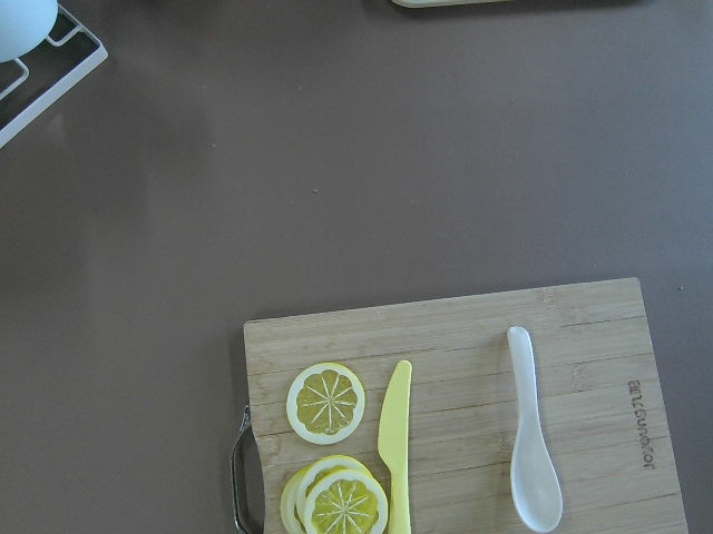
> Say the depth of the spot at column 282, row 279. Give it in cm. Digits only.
41.3
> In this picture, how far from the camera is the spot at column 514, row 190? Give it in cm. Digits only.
45.4
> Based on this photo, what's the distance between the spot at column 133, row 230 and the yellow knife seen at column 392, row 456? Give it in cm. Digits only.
26.4
